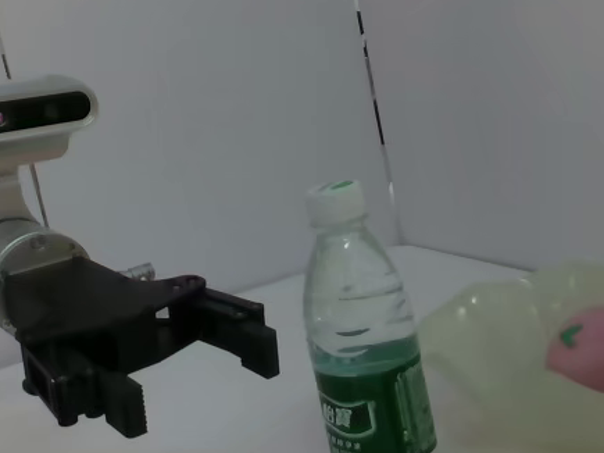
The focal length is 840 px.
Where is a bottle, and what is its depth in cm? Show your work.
Location: (374, 377)
Endpoints: (310, 358), (417, 338)
Apparent size = √((417 − 310)² + (358 − 338)²) = 109 px
Physical size ≈ 5.7 cm
Depth = focal length × physical size ÷ apparent size = 840 × 5.7 ÷ 109 = 43.9 cm
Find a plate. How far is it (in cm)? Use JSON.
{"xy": [485, 335], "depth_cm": 57.6}
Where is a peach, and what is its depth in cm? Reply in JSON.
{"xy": [603, 353], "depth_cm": 50.8}
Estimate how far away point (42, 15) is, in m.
0.833
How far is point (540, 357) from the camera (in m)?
0.564
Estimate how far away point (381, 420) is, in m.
0.439
